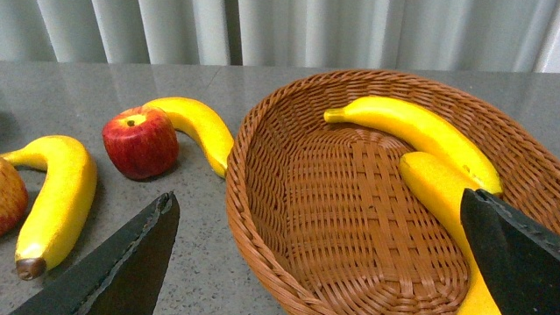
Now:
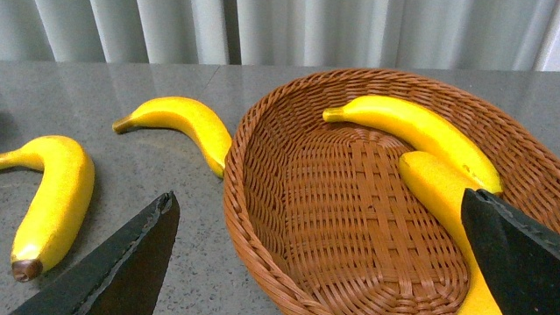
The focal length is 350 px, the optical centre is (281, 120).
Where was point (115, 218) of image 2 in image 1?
[117, 218]
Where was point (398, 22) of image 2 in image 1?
[398, 23]
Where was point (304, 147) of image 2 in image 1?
[305, 148]
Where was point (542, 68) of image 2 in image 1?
[543, 69]
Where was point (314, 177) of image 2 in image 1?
[315, 177]
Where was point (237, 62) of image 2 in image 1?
[239, 63]
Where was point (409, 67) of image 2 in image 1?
[410, 67]
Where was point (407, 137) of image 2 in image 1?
[408, 138]
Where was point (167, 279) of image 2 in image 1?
[170, 278]
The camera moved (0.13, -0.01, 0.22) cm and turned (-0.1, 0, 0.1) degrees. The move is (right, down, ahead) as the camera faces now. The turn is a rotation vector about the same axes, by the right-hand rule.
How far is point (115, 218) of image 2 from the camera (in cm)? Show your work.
Match in image 1: (117, 218)
Lens distortion: small
Without the rotation = (117, 218) rotated by (0.1, 0, -0.1) degrees = (117, 218)
Parallax in x = 117 - 115 = 2 px, too small to triangulate
Estimated depth ~ 30.2 cm
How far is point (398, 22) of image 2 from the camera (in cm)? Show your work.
Match in image 1: (398, 23)
Lens distortion: small
Without the rotation = (398, 23) rotated by (0.1, 0, -0.1) degrees = (398, 22)
Parallax in x = 398 - 398 = 0 px, too small to triangulate
Estimated depth ~ 59.7 cm
